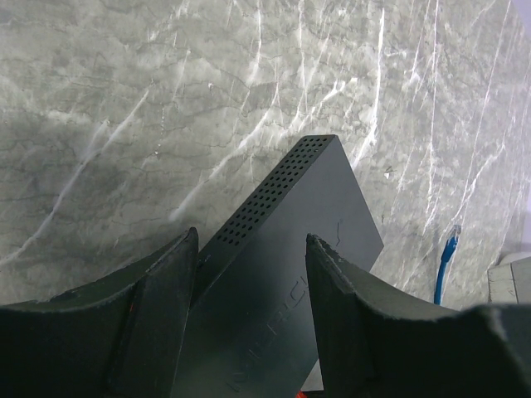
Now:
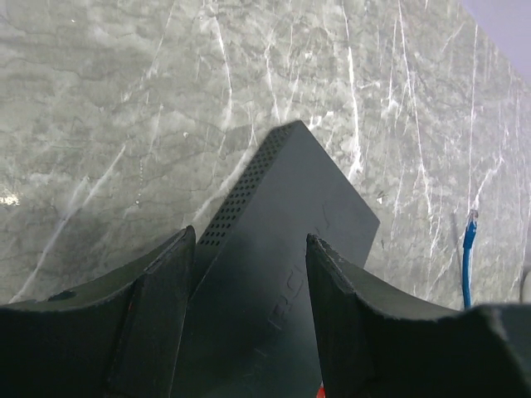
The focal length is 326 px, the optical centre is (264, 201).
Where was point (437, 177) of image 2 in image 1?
[443, 157]
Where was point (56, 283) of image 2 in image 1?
[71, 229]
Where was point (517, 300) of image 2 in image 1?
[488, 281]
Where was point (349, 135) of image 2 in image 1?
[369, 105]
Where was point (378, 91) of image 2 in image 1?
[403, 61]
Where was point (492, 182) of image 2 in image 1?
[490, 168]
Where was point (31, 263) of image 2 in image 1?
[47, 205]
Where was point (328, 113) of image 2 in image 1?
[353, 79]
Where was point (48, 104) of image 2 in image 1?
[70, 33]
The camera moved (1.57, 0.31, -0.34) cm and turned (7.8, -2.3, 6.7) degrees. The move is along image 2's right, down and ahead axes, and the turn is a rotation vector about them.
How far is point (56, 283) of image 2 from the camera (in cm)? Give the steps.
Match in image 1: (71, 229)
Lens distortion: small
Corrected for the turn = (71, 229) rotated by (-7.8, 2.3, -6.7) degrees = (91, 295)
Shift in x = 91 - 56 = 35 px
Pixels from centre = 91 - 264 = -173 px
Depth = (focal length * move right - pixels from centre * move ahead) / shift = (326 * 1.57 - (-173) * (-0.34)) / 35 = (511.82 - 58.82) / 35 = 453 / 35 = 12.9 cm
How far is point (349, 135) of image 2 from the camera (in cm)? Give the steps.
Match in image 1: (369, 105)
Lens distortion: small
Corrected for the turn = (369, 105) rotated by (-7.8, 2.3, -6.7) degrees = (371, 139)
Shift in x = 371 - 349 = 22 px
Pixels from centre = 371 - 264 = 107 px
Depth = (focal length * move right - pixels from centre * move ahead) / shift = (326 * 1.57 - 107 * (-0.34)) / 22 = (511.82 - (-36.38)) / 22 = 548.2 / 22 = 24.9 cm
